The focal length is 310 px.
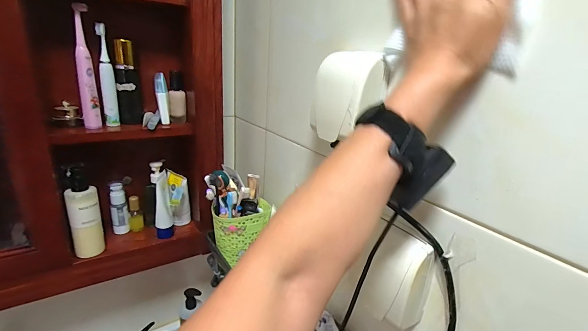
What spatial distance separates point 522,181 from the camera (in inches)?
11.25

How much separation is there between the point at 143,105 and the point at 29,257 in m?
0.349

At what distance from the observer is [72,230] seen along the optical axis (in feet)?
1.900

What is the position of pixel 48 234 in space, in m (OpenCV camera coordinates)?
(-0.447, 0.126, 0.558)

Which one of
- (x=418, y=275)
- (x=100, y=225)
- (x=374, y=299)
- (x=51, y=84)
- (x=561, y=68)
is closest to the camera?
(x=561, y=68)

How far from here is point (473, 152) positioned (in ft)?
1.006

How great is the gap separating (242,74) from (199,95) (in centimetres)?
15.8

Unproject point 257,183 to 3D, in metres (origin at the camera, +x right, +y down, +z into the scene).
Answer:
(-0.082, 0.039, 0.679)

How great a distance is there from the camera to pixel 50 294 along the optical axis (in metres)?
0.593

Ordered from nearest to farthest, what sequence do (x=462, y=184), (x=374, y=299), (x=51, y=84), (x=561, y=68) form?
(x=561, y=68) → (x=462, y=184) → (x=374, y=299) → (x=51, y=84)

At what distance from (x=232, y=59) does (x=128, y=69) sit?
0.240 m

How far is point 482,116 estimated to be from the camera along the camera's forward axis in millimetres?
296

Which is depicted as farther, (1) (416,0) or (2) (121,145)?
(2) (121,145)

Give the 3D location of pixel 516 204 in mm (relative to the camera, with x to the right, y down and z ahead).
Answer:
(212, 37, 292)

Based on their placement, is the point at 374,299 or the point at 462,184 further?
the point at 374,299

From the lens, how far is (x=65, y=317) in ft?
2.383

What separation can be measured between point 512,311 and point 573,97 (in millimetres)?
211

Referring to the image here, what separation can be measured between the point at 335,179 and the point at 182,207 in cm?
58.6

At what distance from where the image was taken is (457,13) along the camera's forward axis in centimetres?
27.5

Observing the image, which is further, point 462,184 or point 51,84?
point 51,84

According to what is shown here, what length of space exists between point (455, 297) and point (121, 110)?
647mm

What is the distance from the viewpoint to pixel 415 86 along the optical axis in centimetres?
27.3

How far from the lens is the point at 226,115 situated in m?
0.779
